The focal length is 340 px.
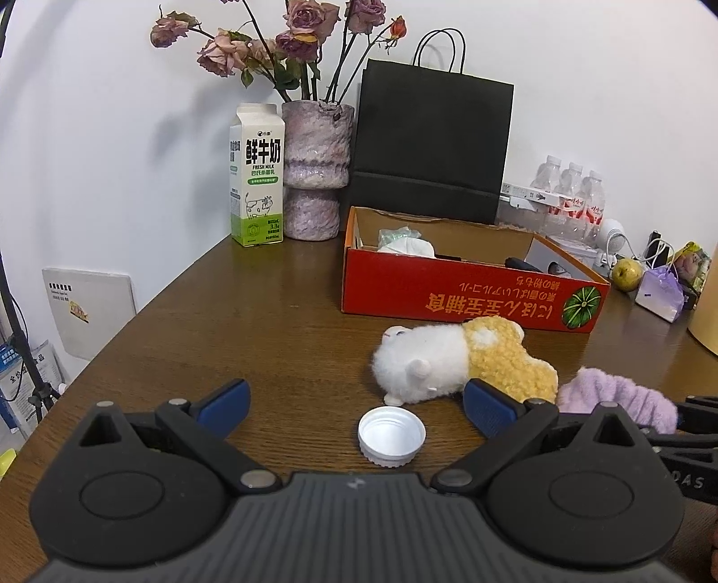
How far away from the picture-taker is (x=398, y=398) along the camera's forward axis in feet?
0.754

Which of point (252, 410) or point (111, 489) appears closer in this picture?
point (111, 489)

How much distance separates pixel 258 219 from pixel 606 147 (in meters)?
0.779

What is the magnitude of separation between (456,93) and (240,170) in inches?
14.60

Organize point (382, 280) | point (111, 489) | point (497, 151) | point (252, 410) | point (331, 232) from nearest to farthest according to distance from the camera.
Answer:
point (111, 489)
point (252, 410)
point (382, 280)
point (497, 151)
point (331, 232)

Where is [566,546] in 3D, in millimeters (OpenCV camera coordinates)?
(34, 40, 35)

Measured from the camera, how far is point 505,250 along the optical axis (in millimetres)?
546

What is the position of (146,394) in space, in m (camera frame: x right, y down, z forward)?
(-0.159, 0.072, 0.211)

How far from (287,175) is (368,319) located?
12.07 inches

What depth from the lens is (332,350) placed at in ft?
0.966

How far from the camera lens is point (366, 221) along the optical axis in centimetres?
53.1

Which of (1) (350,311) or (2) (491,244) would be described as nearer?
(1) (350,311)

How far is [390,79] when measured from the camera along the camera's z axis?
1.506 ft

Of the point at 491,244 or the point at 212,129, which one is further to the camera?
the point at 212,129

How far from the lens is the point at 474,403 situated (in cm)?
12.6

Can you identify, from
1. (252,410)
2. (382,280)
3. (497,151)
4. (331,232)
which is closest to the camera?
(252,410)

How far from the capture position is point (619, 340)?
351mm

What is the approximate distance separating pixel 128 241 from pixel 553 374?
0.896 metres

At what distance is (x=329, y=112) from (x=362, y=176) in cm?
12.1

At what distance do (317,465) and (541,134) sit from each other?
72.5 cm

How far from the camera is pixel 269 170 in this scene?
489mm

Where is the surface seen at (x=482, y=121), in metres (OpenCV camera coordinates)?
(0.209, -0.296, 0.471)

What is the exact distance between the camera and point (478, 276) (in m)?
0.326
